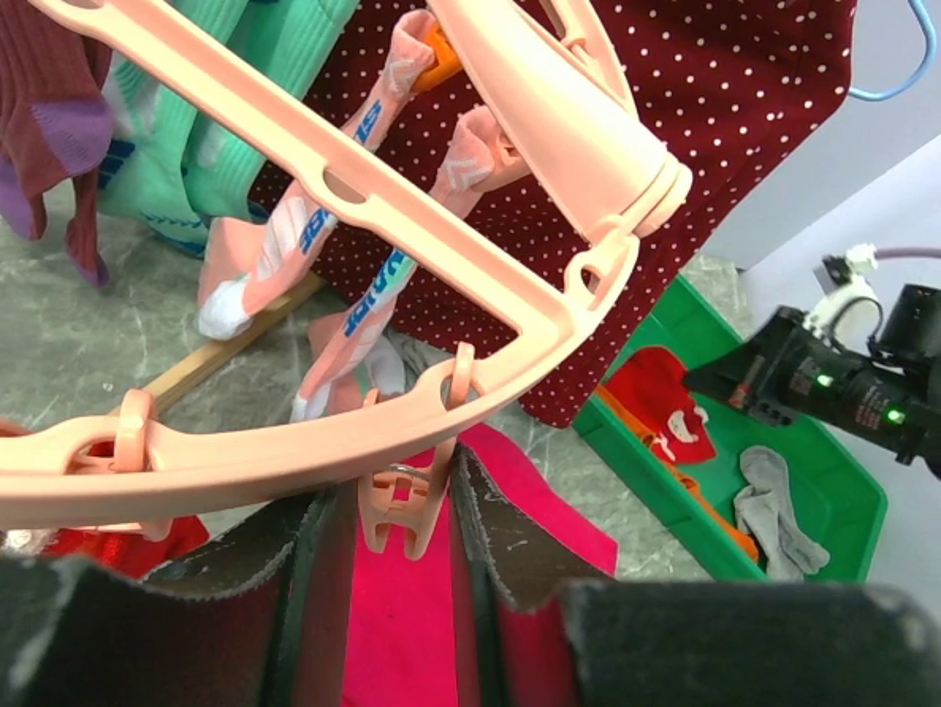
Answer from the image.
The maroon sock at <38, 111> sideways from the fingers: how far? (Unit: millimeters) 218 mm to the left, approximately.
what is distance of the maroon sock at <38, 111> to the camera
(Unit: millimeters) It's roughly 343 mm from the lens.
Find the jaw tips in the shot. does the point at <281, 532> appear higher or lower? In the shot, the point at <281, 532> appears lower than the jaw tips.
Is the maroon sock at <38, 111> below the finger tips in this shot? No.
